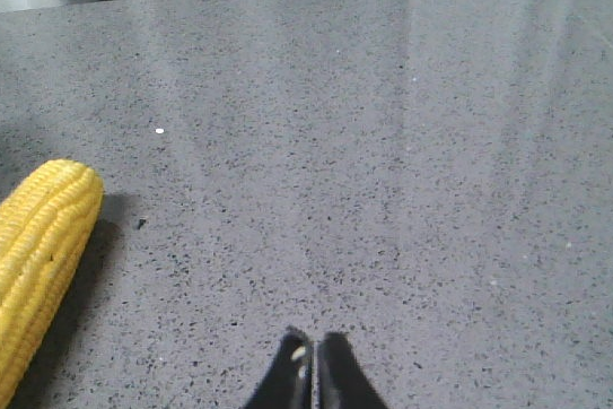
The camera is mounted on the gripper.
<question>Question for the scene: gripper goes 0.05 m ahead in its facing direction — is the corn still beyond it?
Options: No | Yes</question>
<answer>Yes</answer>
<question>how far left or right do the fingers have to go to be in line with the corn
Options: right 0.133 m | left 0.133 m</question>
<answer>left 0.133 m</answer>
